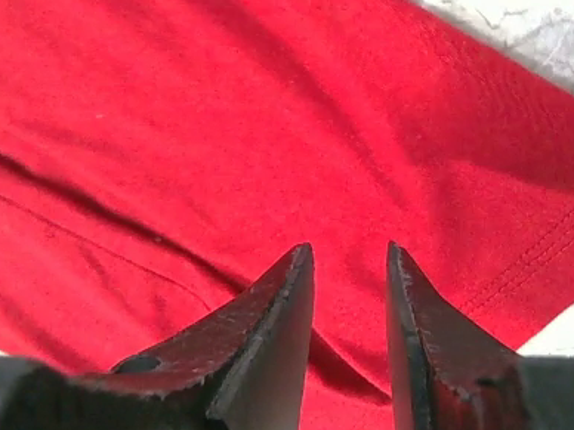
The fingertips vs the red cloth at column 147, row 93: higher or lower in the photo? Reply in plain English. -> The fingertips are lower in the photo.
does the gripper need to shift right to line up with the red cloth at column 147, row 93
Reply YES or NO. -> NO
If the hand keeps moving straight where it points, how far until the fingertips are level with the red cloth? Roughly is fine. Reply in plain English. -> 7 cm or so.
